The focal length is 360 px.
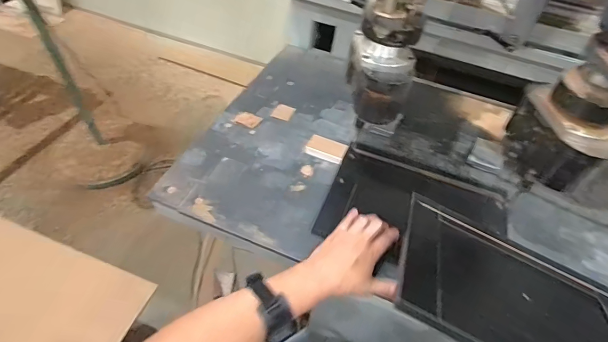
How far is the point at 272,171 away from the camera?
0.627 m

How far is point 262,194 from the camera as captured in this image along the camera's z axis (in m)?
0.590

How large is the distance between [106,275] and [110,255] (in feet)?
2.660

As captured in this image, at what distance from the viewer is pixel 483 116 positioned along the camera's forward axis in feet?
2.530

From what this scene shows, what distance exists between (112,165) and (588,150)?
1572 millimetres

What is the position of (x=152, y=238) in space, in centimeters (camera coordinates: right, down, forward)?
(-55.6, 25.0, 131.3)

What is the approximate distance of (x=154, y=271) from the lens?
51.92 inches

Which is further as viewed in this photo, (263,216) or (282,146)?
(282,146)

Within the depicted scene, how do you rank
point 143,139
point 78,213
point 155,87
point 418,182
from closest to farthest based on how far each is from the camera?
1. point 418,182
2. point 78,213
3. point 143,139
4. point 155,87

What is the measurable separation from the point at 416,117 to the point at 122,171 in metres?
1.251

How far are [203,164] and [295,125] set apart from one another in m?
0.192

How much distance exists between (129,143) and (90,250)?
50.5cm

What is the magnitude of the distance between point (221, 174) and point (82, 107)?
1.524 m

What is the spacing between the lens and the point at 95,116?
1607 millimetres

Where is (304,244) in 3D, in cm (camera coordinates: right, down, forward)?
(0.1, 11.0, 53.2)

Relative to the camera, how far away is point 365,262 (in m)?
0.477

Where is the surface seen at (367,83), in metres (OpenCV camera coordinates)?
(0.086, -0.119, 0.483)

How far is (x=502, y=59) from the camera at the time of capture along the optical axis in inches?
28.70

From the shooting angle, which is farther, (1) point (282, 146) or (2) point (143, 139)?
(2) point (143, 139)

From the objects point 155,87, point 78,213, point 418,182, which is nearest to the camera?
point 418,182

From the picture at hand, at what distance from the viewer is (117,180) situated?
58.41 inches

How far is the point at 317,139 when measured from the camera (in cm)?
65.7

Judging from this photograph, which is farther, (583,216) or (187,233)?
(187,233)
